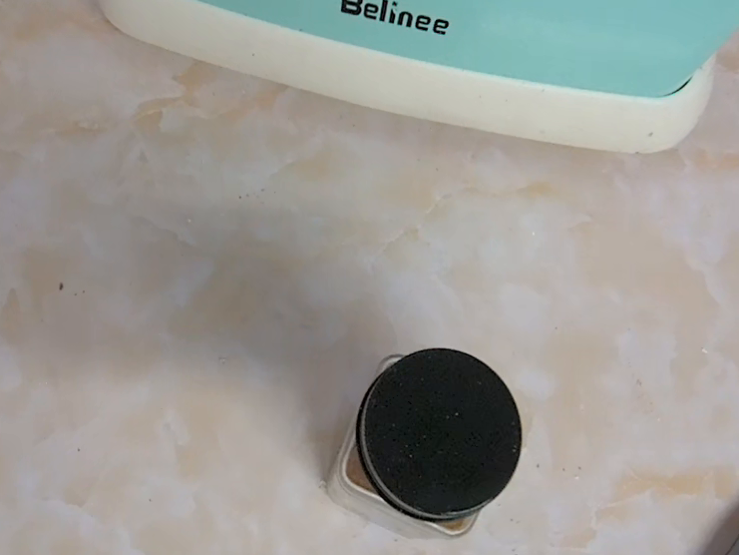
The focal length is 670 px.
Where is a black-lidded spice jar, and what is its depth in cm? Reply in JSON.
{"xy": [440, 429], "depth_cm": 17.4}
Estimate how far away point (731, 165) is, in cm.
31.2
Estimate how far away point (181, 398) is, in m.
0.28
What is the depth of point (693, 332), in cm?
29.2
